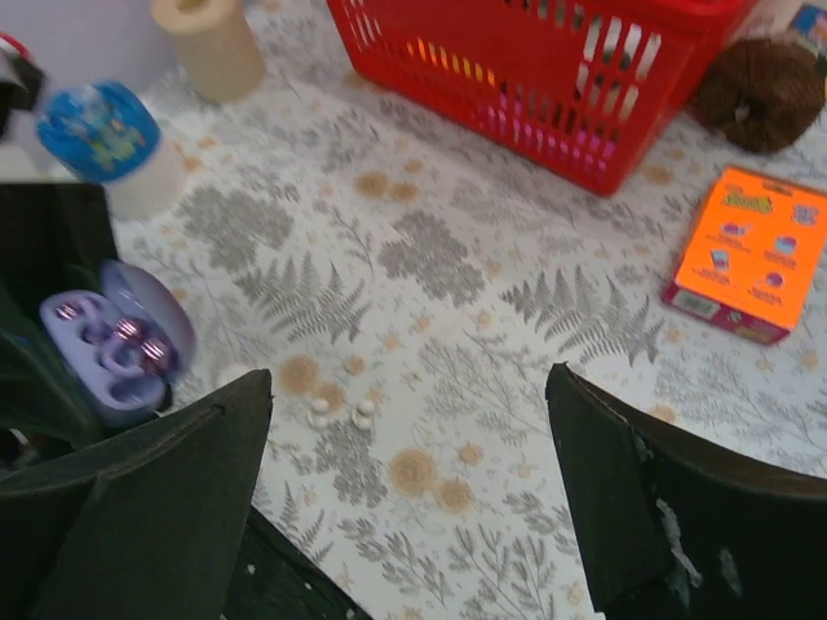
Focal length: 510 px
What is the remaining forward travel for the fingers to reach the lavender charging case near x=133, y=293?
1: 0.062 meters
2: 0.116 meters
1: 0.062 meters
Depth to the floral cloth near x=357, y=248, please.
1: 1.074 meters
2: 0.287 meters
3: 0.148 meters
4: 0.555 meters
4: 0.555 meters
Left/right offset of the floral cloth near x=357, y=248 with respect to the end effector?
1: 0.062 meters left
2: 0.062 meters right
1: 0.062 meters left
